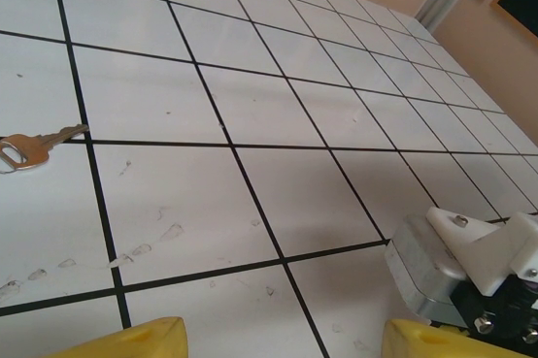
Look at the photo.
(1) Sideways adjustment for the key near (33, 148)? Report lengths in inches. Answer in JSON. Use signs: + is right.
Solution: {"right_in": -5.5}
(2) How far away from the viewer does the key near (33, 148) sit? Report lengths in inches. Answer in JSON.
Solution: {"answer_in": 8.4}
